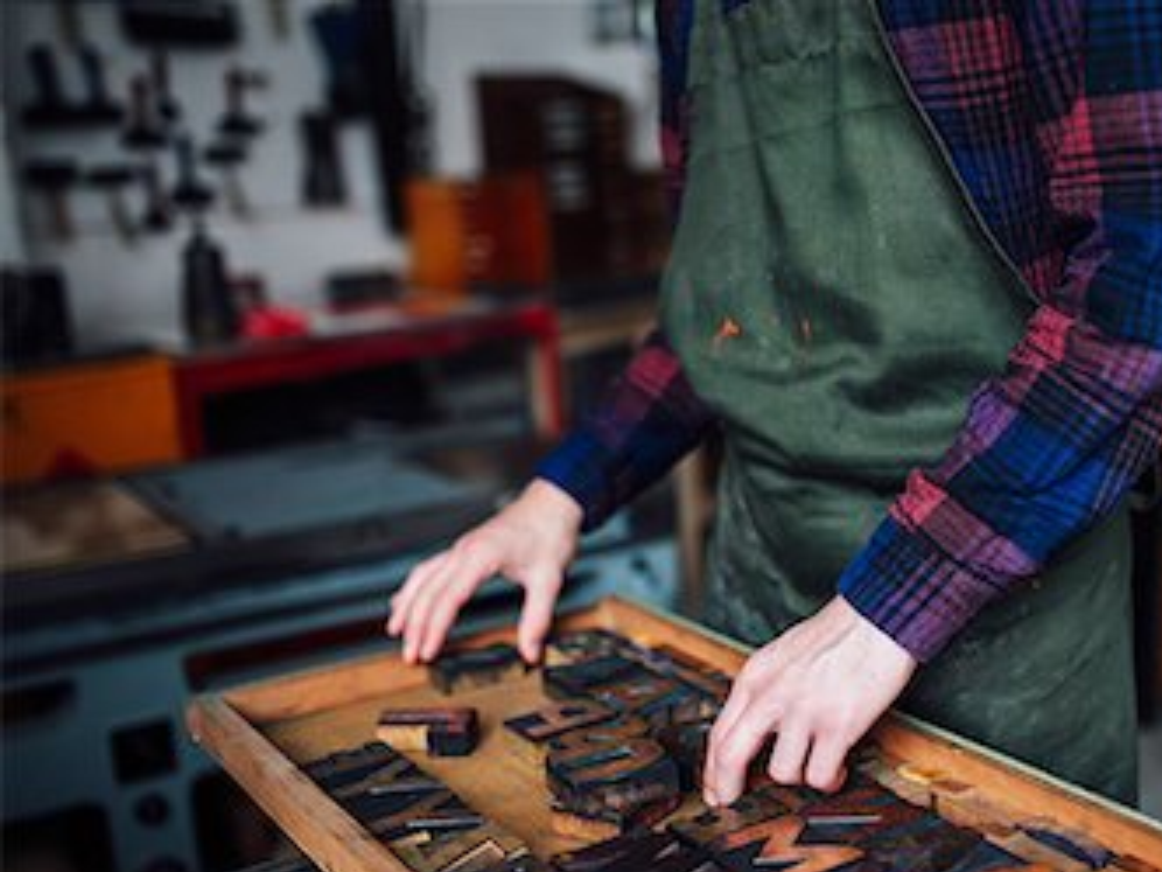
Identify whichever of the hand tool on wall at <320, 162> and pixel <1118, 236> lies farther from the camera. the hand tool on wall at <320, 162>
Please report the distance between the lens and pixel <1048, 646>. 1.71 meters
Report the depth value at pixel <792, 64>. 1.69 meters
